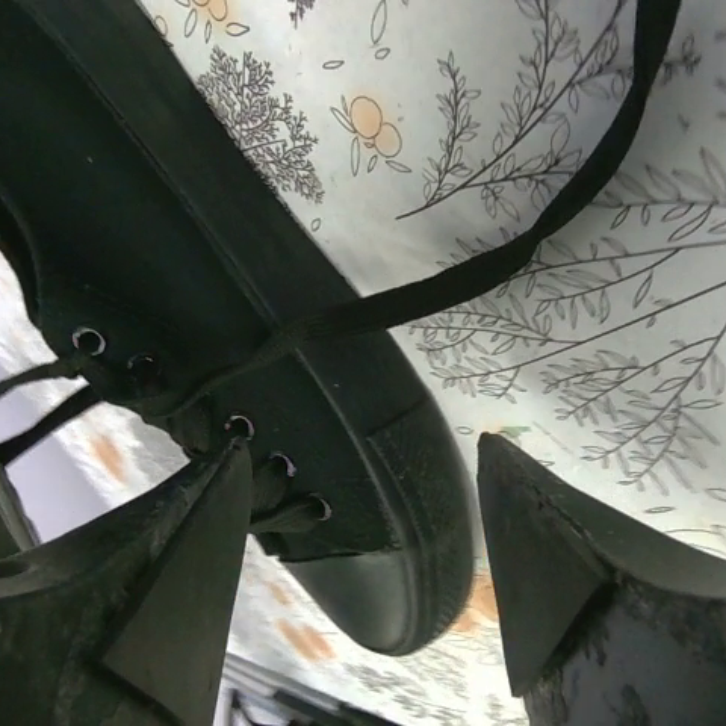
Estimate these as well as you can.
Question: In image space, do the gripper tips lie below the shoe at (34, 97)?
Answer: Yes.

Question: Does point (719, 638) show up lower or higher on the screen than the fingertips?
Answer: Point (719, 638) is lower in the photo.

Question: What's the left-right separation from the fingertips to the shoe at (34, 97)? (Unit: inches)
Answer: The left/right gap between the gripper fingers and the shoe at (34, 97) measures 3.5 inches left.

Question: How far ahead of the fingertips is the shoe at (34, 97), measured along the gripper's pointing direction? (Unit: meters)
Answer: The gripper's remaining advance to be level with the shoe at (34, 97) is 0.084 meters.

